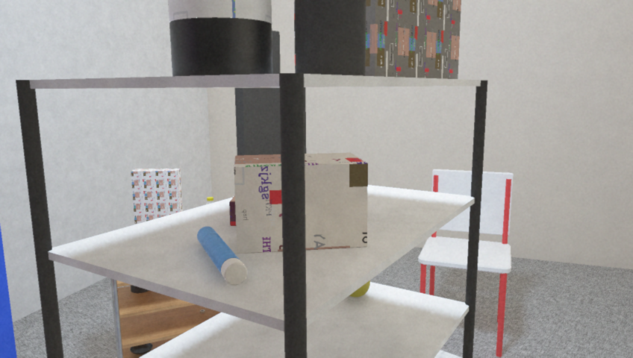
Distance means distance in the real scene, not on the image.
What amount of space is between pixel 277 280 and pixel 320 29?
0.182 metres

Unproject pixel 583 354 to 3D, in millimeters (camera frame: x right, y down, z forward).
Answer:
(1317, 867, 2463)

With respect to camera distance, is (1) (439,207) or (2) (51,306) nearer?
(2) (51,306)

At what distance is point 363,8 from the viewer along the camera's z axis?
0.360 m

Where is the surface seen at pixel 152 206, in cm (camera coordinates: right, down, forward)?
(-68.2, 11.7, 207.9)

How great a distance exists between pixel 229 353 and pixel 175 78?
338 mm

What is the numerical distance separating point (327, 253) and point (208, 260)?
0.098 m

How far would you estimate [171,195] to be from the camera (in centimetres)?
207.3

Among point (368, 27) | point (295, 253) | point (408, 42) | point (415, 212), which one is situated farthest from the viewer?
point (415, 212)

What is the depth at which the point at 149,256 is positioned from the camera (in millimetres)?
417

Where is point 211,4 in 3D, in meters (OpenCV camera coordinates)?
(-0.071, -0.119, 0.339)

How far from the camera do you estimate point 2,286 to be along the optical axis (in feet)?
4.842

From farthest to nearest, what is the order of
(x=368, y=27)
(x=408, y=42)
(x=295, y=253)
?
(x=408, y=42), (x=368, y=27), (x=295, y=253)

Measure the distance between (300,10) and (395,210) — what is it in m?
0.278

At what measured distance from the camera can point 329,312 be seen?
25.07 inches

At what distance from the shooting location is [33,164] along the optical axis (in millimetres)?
414

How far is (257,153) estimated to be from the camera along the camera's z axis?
2.104 metres

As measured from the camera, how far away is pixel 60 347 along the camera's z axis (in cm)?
44.9

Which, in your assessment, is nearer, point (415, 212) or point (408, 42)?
point (408, 42)

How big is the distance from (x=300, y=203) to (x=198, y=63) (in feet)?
0.455

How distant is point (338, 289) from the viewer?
34.5cm

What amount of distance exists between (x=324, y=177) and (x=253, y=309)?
141 millimetres

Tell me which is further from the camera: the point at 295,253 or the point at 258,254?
the point at 258,254
